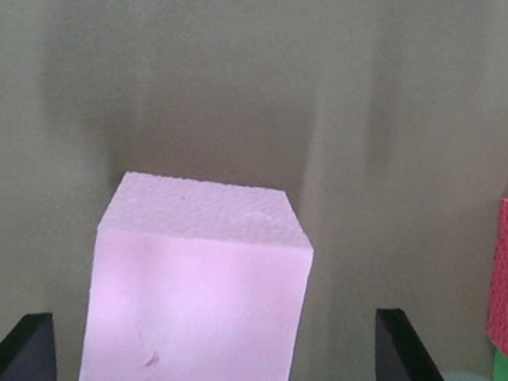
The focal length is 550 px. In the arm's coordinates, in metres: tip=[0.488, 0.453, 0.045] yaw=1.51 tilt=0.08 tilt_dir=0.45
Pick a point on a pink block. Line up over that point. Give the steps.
Pink block: pixel (194, 308)
Going straight down, the gripper lands at: (215, 319)
Offset right in the image: about -0.004 m
Offset up in the image: about 0.017 m
Image right, in the arm's axes = (cos(yaw), sin(yaw)) = (cos(1.51), sin(1.51)) = (0.061, 0.998)
Image up, in the arm's axes = (-sin(yaw), cos(yaw)) = (-0.998, 0.061)
Move = offset right * image right + offset up * image up = -0.004 * (0.061, 0.998) + 0.017 * (-0.998, 0.061) = (-0.017, -0.003) m
Target = tip + move = (0.488, 0.453) + (-0.017, -0.003) = (0.471, 0.450) m
Distance to move = sqrt((-0.017)^2 + (-0.003)^2) = 0.017 m
Lined up to begin with (within 0.02 m)? 0.017 < 0.02, so yes
